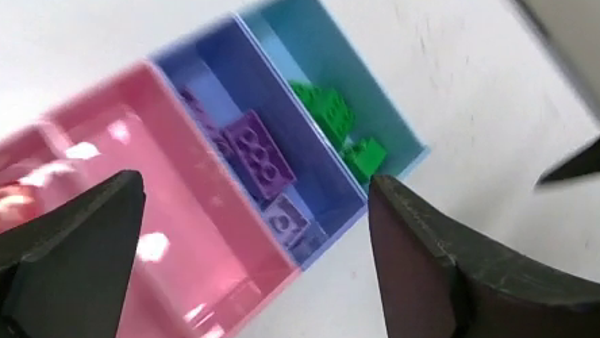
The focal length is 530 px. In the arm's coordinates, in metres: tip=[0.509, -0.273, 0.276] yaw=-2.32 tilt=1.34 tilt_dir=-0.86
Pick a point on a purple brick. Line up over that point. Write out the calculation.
Purple brick: at (262, 161)
Going straight down, the gripper lands at: (108, 289)
Error right in the picture ≈ 0.098 m
Error up in the picture ≈ 0.097 m
Picture right, in the arm's axes = (cos(yaw), sin(yaw)) = (cos(-2.32), sin(-2.32)) = (-0.681, -0.732)
Picture up, in the arm's axes = (-sin(yaw), cos(yaw)) = (0.732, -0.681)
Move = error right × picture right + error up × picture up = 0.098 × (-0.681, -0.732) + 0.097 × (0.732, -0.681) = (0.004, -0.138) m
Goal = tip + move = (0.509, -0.273) + (0.004, -0.138) = (0.513, -0.411) m
Distance to move = √(0.004² + (-0.138)²) = 0.138 m
Lined up already (within 0.02 m)? 0.138 ≥ 0.02, so no
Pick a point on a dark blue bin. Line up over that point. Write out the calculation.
Dark blue bin: at (220, 65)
Going straight down, the gripper lands at: (108, 289)
Error right in the picture ≈ 0.060 m
Error up in the picture ≈ 0.170 m
Picture right, in the arm's axes = (cos(yaw), sin(yaw)) = (cos(-2.32), sin(-2.32)) = (-0.681, -0.732)
Picture up, in the arm's axes = (-sin(yaw), cos(yaw)) = (0.732, -0.681)
Move = error right × picture right + error up × picture up = 0.060 × (-0.681, -0.732) + 0.170 × (0.732, -0.681) = (0.084, -0.160) m
Goal = tip + move = (0.509, -0.273) + (0.084, -0.160) = (0.593, -0.433) m
Distance to move = √(0.084² + (-0.160)²) = 0.181 m
Lined up already (within 0.02 m)? 0.181 ≥ 0.02, so no
